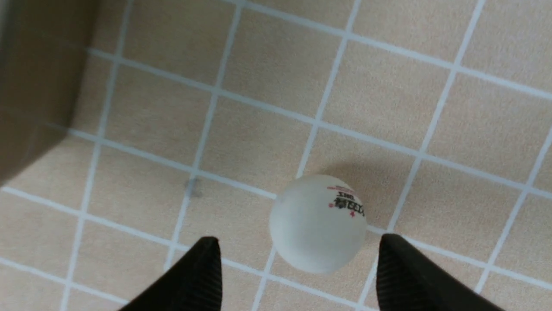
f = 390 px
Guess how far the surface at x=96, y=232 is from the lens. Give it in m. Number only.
0.198
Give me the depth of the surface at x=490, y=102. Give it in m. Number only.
0.168
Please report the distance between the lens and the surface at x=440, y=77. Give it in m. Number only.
0.168
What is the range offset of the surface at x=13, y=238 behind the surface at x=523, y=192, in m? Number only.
0.030
